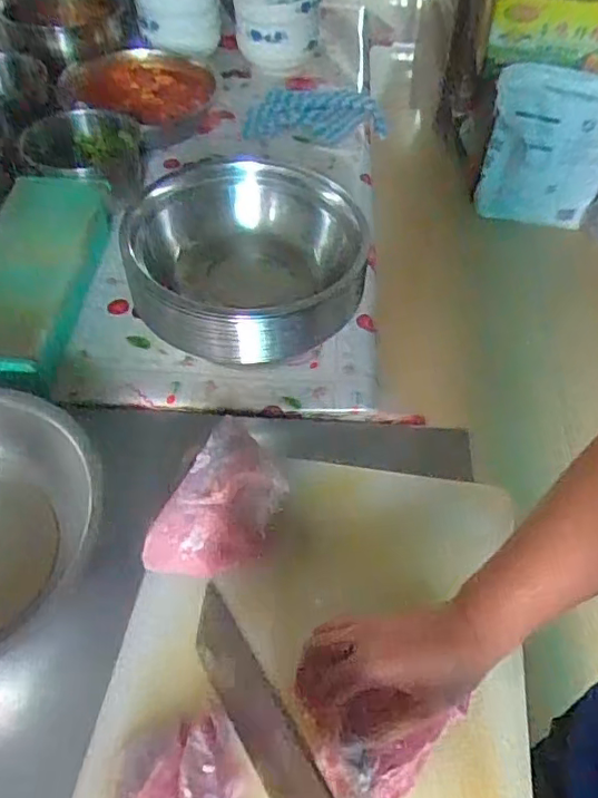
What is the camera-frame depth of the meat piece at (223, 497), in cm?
53.5
